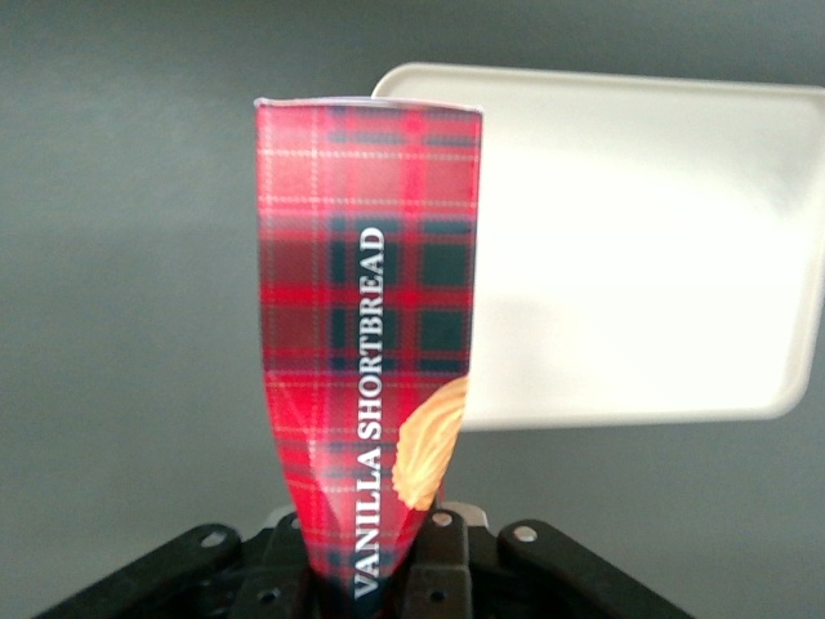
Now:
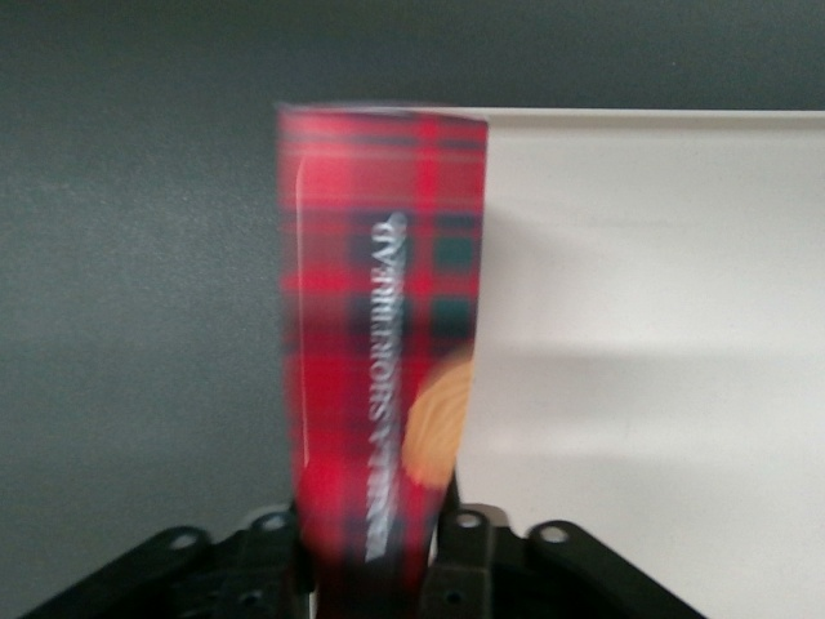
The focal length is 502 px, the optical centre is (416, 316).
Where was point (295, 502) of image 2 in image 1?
on the gripper
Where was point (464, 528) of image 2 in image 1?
on the gripper
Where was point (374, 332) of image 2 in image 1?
moved
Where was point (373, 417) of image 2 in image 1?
moved
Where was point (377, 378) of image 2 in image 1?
moved
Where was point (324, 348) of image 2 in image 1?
moved
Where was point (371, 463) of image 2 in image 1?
moved
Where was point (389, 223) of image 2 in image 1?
moved
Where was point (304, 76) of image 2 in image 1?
[370, 39]
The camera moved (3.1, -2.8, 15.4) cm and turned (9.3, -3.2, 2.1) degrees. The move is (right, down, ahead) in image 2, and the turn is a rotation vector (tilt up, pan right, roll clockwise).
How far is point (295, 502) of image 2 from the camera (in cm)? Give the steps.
In image 1: it moves with the camera, so can't triangulate
Depth by eye ≈ 11.9 cm
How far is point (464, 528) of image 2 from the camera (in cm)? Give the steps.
In image 1: it moves with the camera, so can't triangulate
Depth by eye ≈ 11.3 cm
